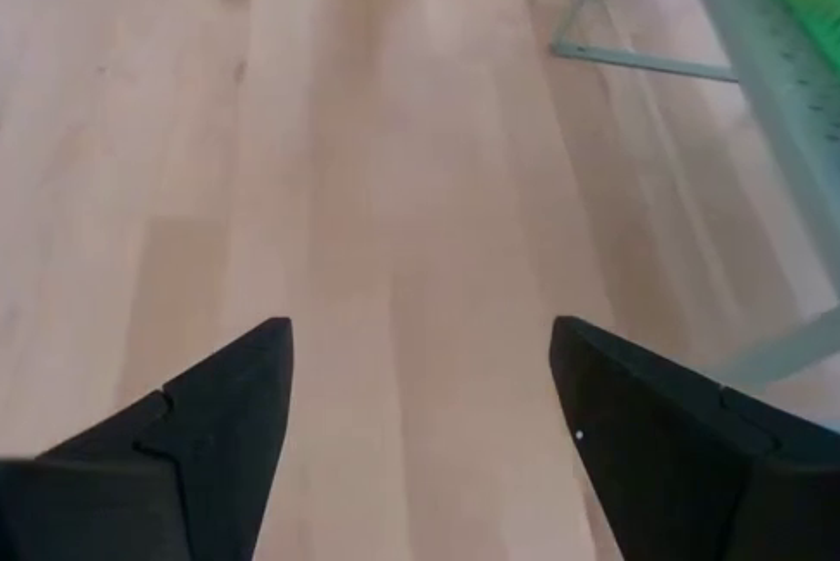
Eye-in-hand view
How should I move — left/right, up/down — so the gripper aims at the pale green stand seen at [794, 145]? About 0.156 meters to the right and 0.015 meters up.
Tell me how much farther the gripper must advance to line up with the pale green stand seen at [794, 145]. 0.127 meters forward.
